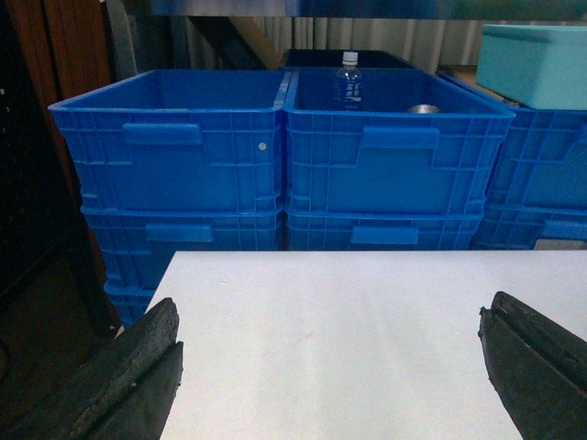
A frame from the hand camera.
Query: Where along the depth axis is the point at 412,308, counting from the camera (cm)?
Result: Its depth is about 47.0 centimetres.
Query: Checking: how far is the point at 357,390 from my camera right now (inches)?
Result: Depth: 14.3 inches.
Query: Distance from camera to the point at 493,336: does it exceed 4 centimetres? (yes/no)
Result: yes
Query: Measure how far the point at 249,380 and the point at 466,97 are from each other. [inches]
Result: Close to 22.2 inches.
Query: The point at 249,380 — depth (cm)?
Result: The depth is 37.4 centimetres.
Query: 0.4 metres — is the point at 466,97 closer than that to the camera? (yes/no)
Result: no
